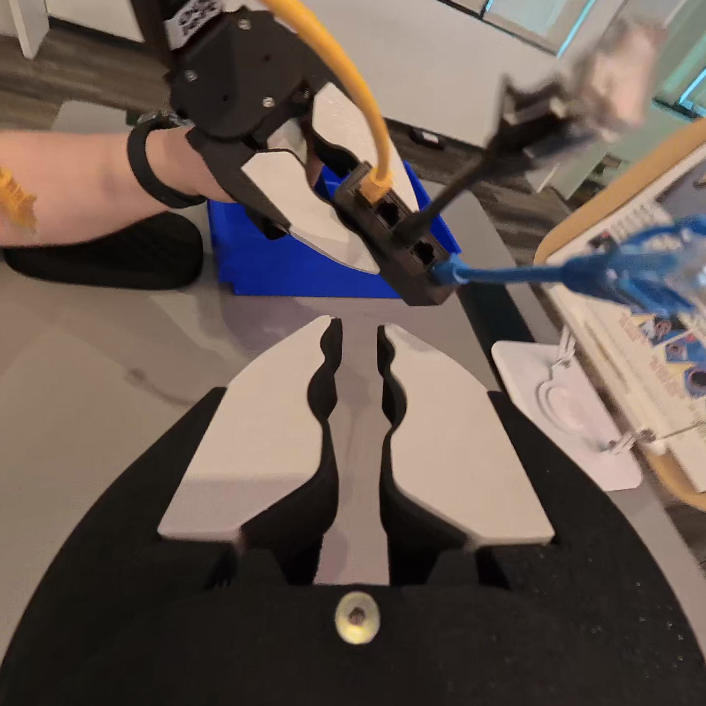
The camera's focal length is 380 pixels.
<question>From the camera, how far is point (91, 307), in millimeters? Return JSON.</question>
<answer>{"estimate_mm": 388}</answer>
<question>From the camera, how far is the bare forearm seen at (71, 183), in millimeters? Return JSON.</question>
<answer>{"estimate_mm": 318}</answer>
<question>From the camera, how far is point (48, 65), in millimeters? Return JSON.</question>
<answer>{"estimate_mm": 1945}</answer>
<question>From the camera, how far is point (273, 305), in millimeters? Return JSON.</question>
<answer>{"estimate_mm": 469}</answer>
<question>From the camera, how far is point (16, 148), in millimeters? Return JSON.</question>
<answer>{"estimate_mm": 319}</answer>
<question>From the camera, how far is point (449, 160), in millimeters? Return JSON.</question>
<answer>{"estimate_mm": 2908}</answer>
